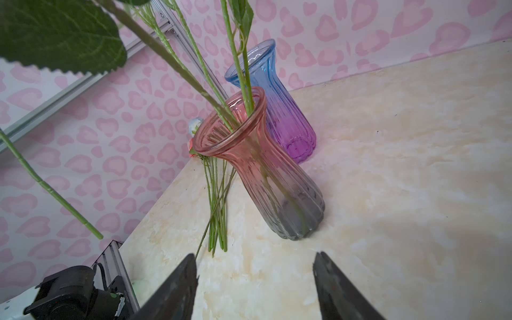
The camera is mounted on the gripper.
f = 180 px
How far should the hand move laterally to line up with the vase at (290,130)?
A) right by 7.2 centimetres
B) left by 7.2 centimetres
A) right by 7.2 centimetres
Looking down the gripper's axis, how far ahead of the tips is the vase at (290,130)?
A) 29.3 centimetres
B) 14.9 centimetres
A) 29.3 centimetres
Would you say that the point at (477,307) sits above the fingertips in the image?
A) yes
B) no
B) no
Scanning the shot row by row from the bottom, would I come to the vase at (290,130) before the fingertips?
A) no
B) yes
A) no
